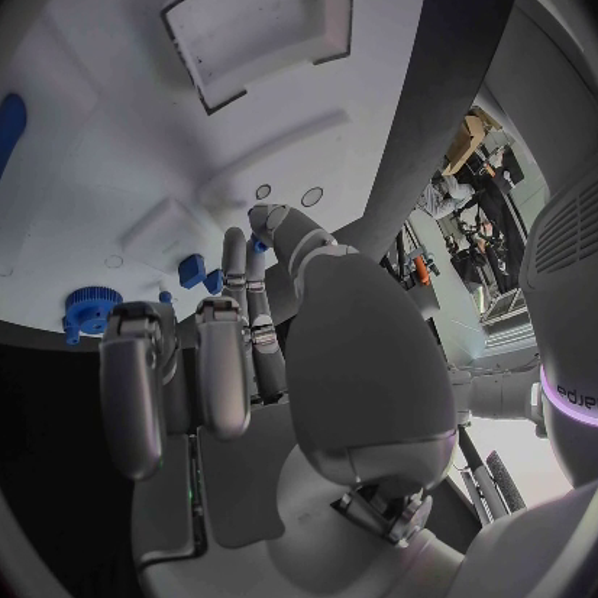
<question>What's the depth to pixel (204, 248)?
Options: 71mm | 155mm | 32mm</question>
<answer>155mm</answer>
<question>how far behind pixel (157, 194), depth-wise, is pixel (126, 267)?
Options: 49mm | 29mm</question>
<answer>29mm</answer>
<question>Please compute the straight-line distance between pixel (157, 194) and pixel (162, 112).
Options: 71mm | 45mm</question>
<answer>45mm</answer>
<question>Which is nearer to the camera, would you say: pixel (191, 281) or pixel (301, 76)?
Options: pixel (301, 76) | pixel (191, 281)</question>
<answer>pixel (301, 76)</answer>
